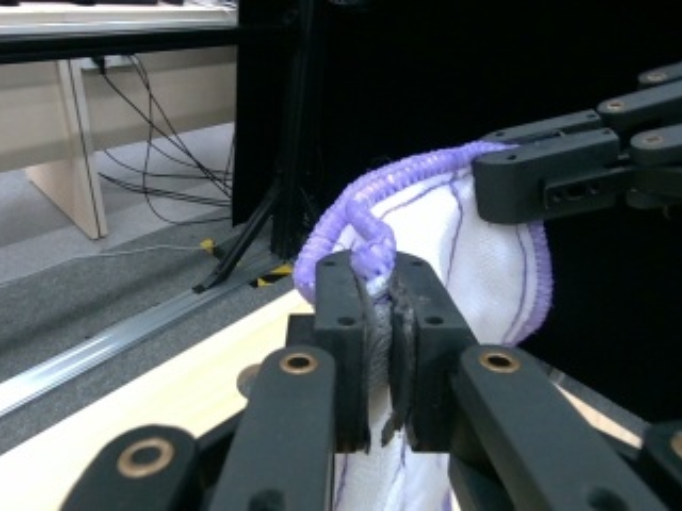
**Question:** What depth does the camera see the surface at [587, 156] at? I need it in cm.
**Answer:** Looks like 13.4 cm.

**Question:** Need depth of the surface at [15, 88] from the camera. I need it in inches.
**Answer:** I'd say 47.6 in.

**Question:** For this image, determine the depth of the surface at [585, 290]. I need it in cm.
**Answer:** The camera is 95.6 cm from the surface at [585, 290].

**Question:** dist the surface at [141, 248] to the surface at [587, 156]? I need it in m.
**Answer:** Looks like 1.642 m.

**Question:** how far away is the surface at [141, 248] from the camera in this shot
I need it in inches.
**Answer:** 62.5 in.

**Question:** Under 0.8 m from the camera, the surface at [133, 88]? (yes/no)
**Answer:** No

